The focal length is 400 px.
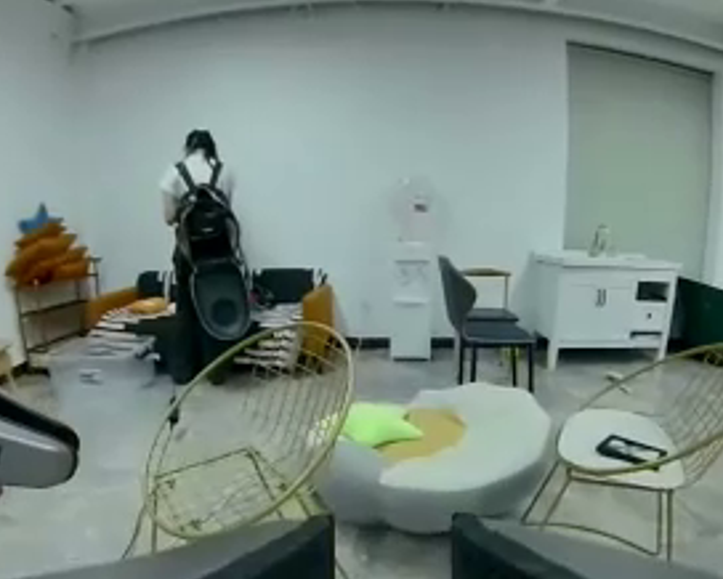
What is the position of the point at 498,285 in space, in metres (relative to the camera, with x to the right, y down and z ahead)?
(0.933, -0.035, 2.644)

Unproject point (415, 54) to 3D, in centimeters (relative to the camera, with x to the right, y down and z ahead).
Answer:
(37.4, -173.6, 273.8)

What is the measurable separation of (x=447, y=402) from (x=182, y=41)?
326.4 cm

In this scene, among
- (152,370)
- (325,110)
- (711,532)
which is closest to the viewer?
(711,532)

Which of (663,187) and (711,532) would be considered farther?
(663,187)

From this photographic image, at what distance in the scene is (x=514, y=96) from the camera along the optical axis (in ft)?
8.942

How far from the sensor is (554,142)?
9.024 ft

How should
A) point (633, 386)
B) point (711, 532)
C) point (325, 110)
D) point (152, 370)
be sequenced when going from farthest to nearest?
point (325, 110) > point (152, 370) > point (633, 386) > point (711, 532)

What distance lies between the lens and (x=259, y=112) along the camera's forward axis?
9.453 ft

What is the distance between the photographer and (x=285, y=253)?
118.91 inches

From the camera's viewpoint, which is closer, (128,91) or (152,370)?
(152,370)

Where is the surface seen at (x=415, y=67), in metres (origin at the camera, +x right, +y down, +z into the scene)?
(0.375, -1.633, 2.752)

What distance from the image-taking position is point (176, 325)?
7.916 ft

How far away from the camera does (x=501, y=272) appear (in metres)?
2.587

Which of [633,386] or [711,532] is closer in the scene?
[711,532]

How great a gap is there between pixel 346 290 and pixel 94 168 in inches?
91.78

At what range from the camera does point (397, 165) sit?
2.864 m

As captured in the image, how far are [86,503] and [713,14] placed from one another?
493.6cm

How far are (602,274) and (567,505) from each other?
5.778ft

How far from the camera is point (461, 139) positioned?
9.185ft

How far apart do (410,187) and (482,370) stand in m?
1.332

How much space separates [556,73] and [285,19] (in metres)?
2.073

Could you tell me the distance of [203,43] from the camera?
282.7 cm
